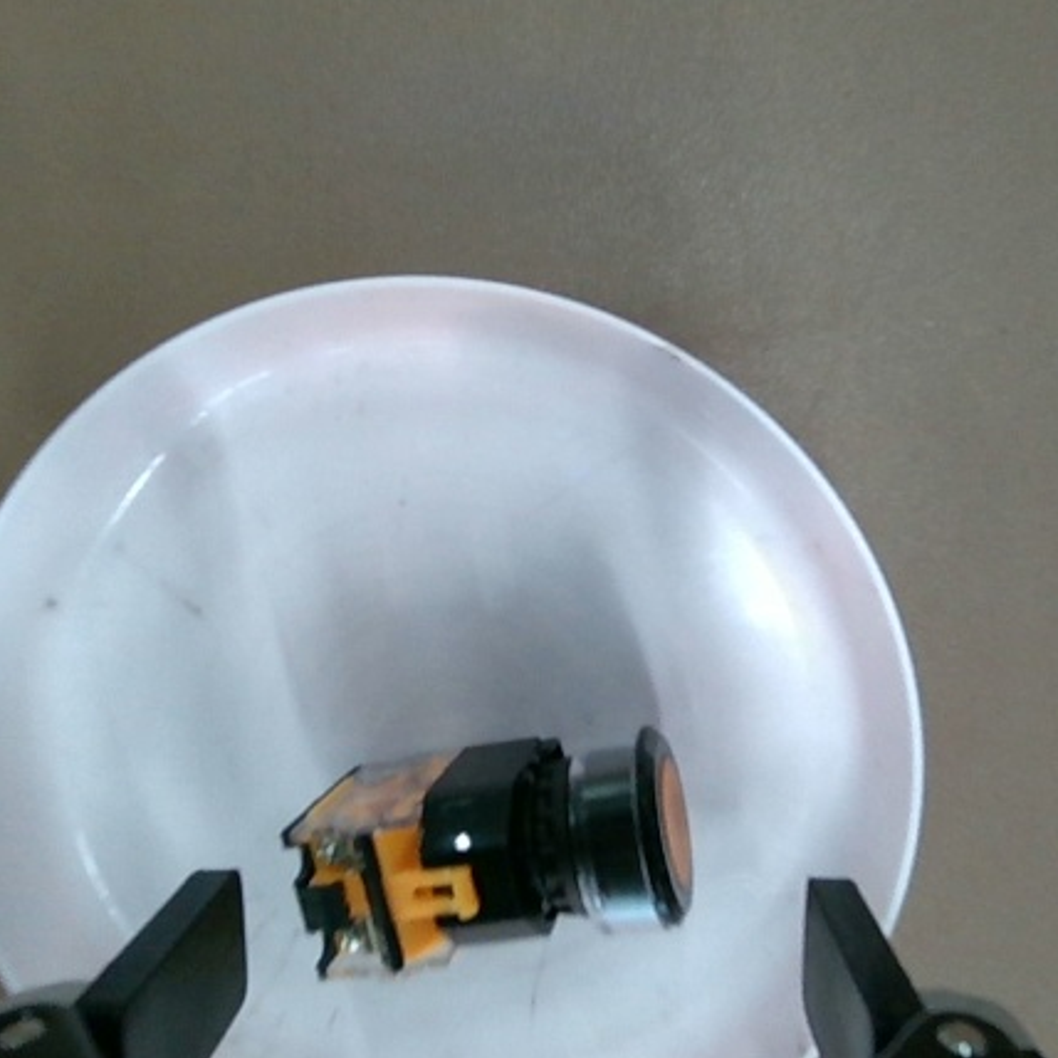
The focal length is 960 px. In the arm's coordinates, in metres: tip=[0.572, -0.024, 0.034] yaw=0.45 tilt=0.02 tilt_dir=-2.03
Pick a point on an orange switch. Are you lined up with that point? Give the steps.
Orange switch: at (493, 846)
Where the gripper would land: (533, 900)
Offset right in the image: about -0.006 m
Offset up in the image: about 0.012 m
Image right, in the arm's axes = (cos(yaw), sin(yaw)) = (cos(0.45), sin(0.45)) = (0.900, 0.435)
Image up, in the arm's axes = (-sin(yaw), cos(yaw)) = (-0.435, 0.900)
Move = offset right * image right + offset up * image up = -0.006 * (0.900, 0.435) + 0.012 * (-0.435, 0.900) = (-0.011, 0.008) m
Goal = tip + move = (0.572, -0.024) + (-0.011, 0.008) = (0.561, -0.016) m
Length of the move = sqrt((-0.011)^2 + 0.008^2) = 0.014 m
Lined up (within 0.02 m)? 0.014 < 0.02, so yes
